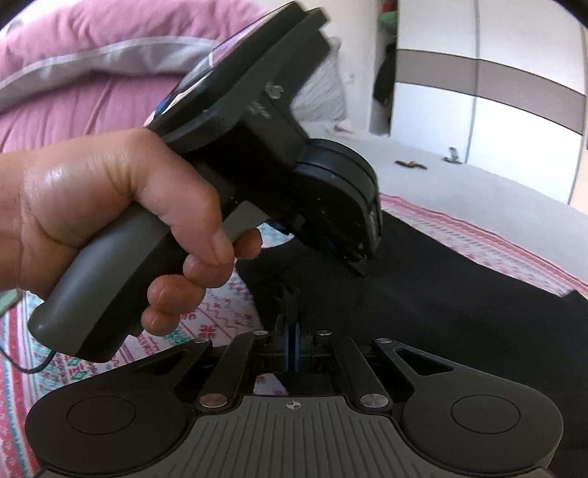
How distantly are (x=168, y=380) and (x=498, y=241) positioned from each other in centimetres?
46.1

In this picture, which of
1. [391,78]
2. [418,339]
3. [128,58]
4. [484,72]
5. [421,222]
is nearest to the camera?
[418,339]

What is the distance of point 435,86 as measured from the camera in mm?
1467

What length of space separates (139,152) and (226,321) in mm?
149

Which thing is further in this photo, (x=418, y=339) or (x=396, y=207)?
(x=396, y=207)

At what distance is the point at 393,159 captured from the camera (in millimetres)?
823

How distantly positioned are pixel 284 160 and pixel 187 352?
75 millimetres

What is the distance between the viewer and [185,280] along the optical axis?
0.112 m

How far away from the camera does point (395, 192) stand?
1.648 feet

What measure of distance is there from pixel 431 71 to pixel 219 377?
212.9cm

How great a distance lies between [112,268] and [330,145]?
98 millimetres

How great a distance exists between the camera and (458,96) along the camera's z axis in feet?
4.528

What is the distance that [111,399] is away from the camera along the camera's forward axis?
0.156ft

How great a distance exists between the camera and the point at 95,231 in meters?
0.087

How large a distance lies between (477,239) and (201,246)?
1.298ft

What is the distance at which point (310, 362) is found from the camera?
91 mm

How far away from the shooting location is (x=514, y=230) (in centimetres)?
40.1

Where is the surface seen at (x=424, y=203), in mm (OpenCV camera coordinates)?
(235, -96, 462)

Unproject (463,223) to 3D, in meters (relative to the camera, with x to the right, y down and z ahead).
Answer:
(0.276, -0.053, 0.395)

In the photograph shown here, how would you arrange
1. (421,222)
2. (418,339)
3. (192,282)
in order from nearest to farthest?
(192,282) < (418,339) < (421,222)

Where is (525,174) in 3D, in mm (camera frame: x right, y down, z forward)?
(1488, -523, 1264)

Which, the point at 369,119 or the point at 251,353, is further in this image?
the point at 369,119
